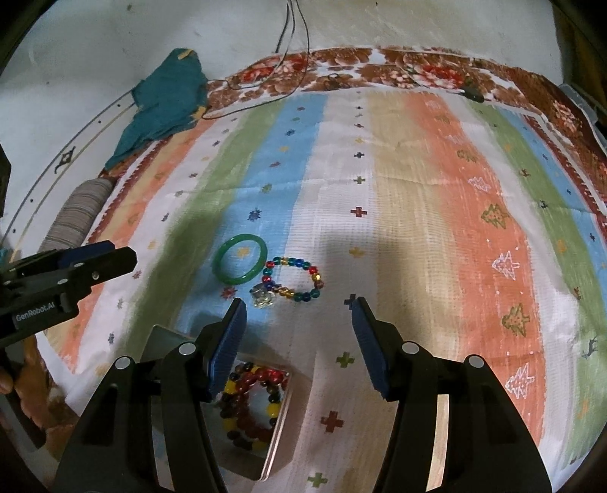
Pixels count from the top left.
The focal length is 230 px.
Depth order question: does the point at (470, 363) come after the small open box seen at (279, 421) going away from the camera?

No.

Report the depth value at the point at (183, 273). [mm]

288 millimetres.

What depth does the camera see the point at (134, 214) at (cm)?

41.7 centimetres.

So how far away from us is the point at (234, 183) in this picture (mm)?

378 millimetres.

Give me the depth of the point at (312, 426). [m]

0.154 metres.

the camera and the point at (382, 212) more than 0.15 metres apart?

Yes.

